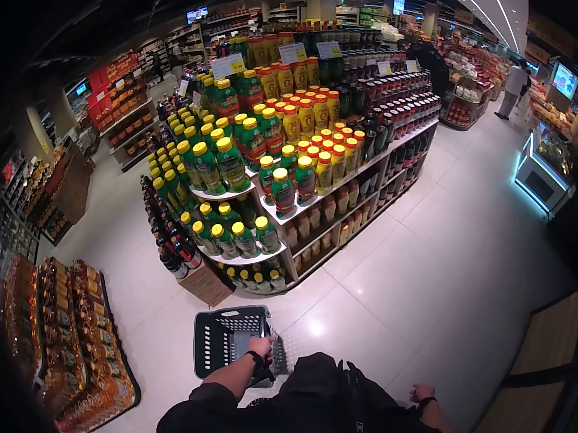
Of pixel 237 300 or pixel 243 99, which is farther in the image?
pixel 237 300

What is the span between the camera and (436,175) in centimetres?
211.1

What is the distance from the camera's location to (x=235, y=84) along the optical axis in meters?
0.886

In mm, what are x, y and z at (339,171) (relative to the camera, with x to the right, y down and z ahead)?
(229, -212, 1001)

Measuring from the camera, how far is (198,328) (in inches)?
39.61

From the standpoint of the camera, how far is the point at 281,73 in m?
0.907

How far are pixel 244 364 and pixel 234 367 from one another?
0.106 ft

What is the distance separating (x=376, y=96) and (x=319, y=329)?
1.532m

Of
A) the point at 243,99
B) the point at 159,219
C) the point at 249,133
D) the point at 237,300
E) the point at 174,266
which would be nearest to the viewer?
the point at 249,133

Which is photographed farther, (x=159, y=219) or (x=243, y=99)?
(x=159, y=219)

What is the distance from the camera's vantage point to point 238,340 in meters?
1.306

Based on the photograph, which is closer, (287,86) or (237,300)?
(287,86)

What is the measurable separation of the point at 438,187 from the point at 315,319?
184.6 centimetres

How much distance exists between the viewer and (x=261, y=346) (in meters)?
0.592

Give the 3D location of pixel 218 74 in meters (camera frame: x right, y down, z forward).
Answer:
(-0.328, -0.606, 0.787)

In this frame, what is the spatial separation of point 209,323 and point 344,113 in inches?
55.43

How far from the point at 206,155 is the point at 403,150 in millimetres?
1331

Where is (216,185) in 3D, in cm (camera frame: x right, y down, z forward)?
(-29.8, -12.6, 87.2)

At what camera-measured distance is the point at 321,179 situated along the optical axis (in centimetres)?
95.8

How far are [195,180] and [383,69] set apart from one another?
1.306 metres

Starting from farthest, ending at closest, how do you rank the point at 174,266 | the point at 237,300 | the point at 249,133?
1. the point at 237,300
2. the point at 174,266
3. the point at 249,133

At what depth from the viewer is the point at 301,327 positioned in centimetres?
139.9

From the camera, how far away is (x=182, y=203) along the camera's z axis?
1.022m
